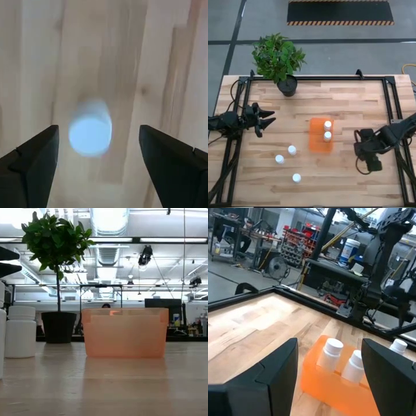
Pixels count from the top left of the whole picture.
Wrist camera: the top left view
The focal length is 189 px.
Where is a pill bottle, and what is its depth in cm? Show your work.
Position in the image: (91, 134)
Opposite edges: (69, 127), (111, 127)
Size in pixels = 111 - 69 = 42 px
Real size ≈ 4.0 cm
Depth = focal length * real size / size in pixels = 189 * 4.0 / 42 = 18.0 cm
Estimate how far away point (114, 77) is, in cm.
21.7
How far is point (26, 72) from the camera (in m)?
0.22
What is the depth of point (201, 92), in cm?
21.6
